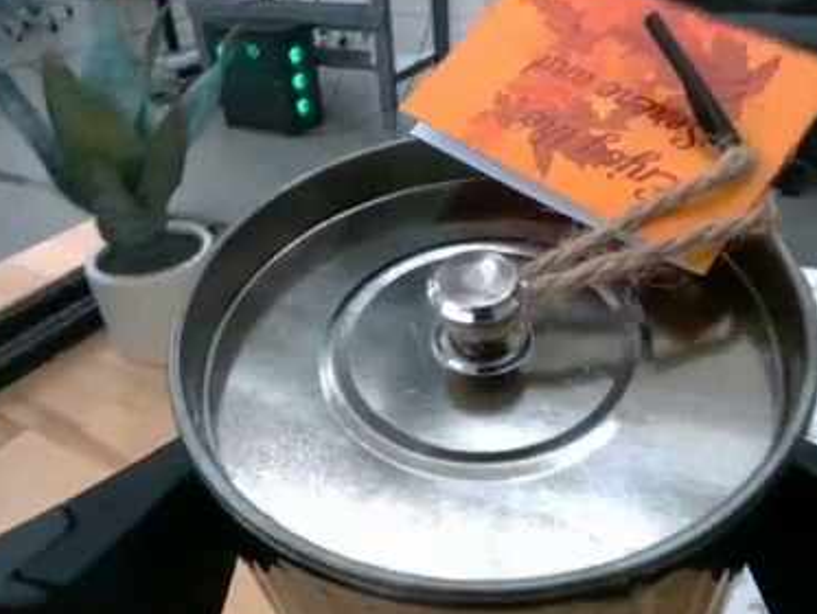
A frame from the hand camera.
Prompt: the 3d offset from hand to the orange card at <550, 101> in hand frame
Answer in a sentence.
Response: To touch the orange card at <550, 101>, the robot must shift its gripper 0.008 metres right, 0.050 metres up and 0.014 metres forward.

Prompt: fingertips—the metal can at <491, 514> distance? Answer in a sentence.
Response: From the end effector fingertips to the metal can at <491, 514> it is 0.033 metres.

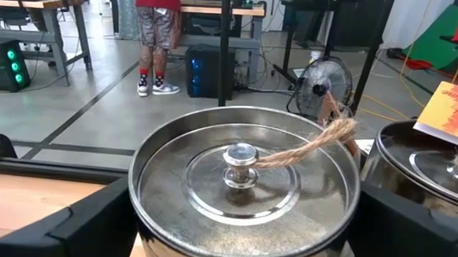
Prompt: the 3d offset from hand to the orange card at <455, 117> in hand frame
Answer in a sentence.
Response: To touch the orange card at <455, 117>, the robot must shift its gripper 0.111 metres right, 0.016 metres up and 0.039 metres forward.

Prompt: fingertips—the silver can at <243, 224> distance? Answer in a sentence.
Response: From the end effector fingertips to the silver can at <243, 224> it is 0.027 metres.

